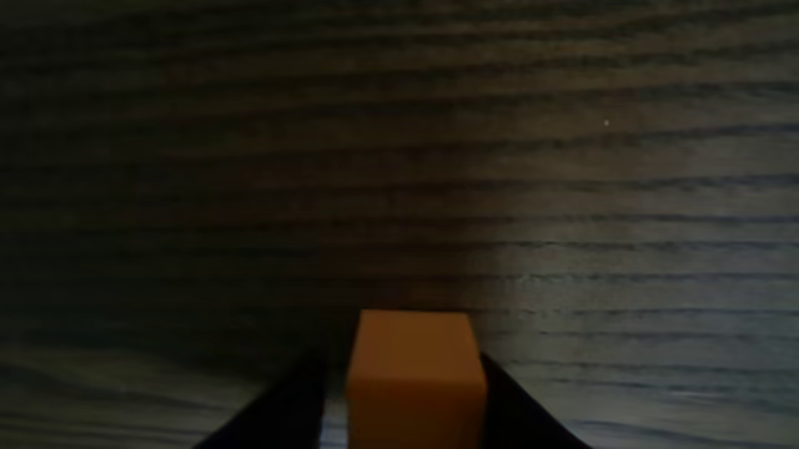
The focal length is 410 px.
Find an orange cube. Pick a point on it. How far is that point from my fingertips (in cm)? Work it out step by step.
Where the fingertips would meet: pixel (391, 375), depth ≈ 9.6 cm
Orange cube: pixel (417, 391), depth ≈ 7.2 cm
Forward = object depth − fingertip depth = 7.2 − 9.6 = -2.4 cm
Right of the fingertips ≈ 0.5 cm
Down from the fingertips ≈ -0.6 cm
Distance = √(forward² + right² + down²) = √((-2.4)² + 0.5² + (-0.6)²) = 2.5 cm
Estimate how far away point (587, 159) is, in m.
0.088
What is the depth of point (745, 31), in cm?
8.0
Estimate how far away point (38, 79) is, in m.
0.087
